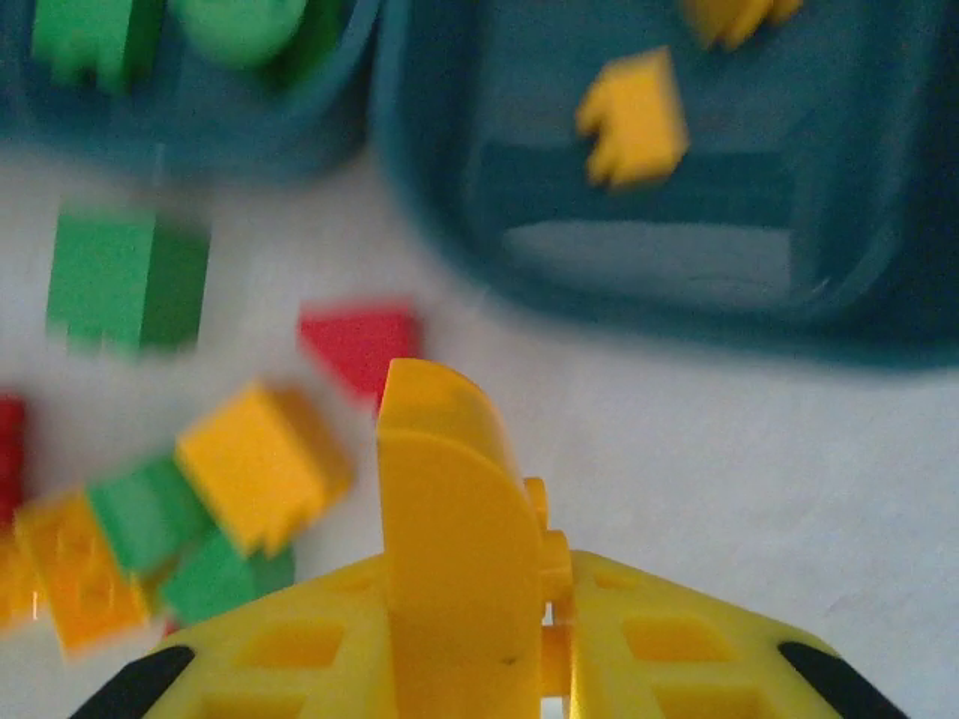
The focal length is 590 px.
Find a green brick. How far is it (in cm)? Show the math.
Pixel: (128, 285)
Edges: (120, 350), (135, 211)
Span in the image = √((135 − 120)² + (350 − 211)²) = 140 px
Real span ≈ 4.2 cm
Distance from the camera = focal length × real span / span in the image = 590 × 4.2 / 140 = 17.7 cm
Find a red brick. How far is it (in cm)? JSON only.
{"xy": [360, 342], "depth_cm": 16.9}
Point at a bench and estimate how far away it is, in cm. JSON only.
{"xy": [719, 480], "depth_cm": 19.1}
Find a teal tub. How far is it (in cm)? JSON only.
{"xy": [645, 255], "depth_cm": 18.9}
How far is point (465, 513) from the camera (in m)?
0.07
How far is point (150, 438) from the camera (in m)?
0.21
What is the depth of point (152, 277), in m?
0.18
